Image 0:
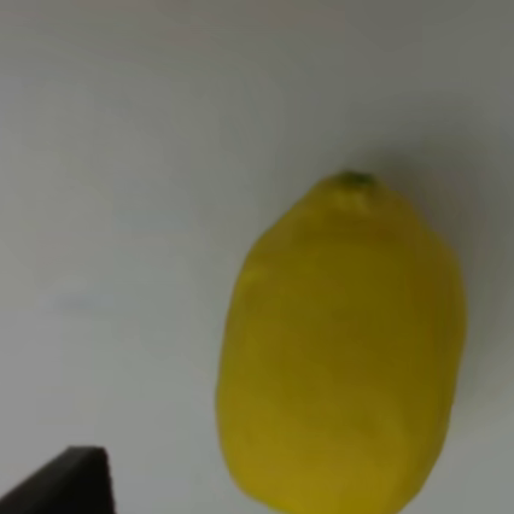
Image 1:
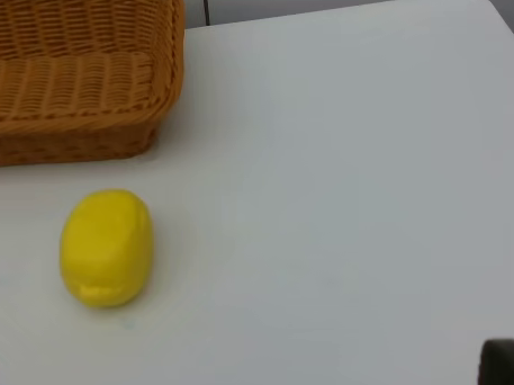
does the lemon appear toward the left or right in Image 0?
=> Right.
